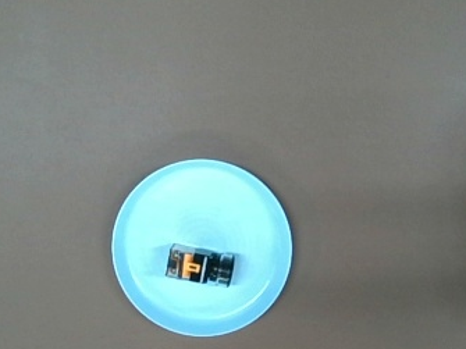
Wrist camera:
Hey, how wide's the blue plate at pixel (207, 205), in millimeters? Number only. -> 187
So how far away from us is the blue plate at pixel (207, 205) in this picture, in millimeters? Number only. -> 564
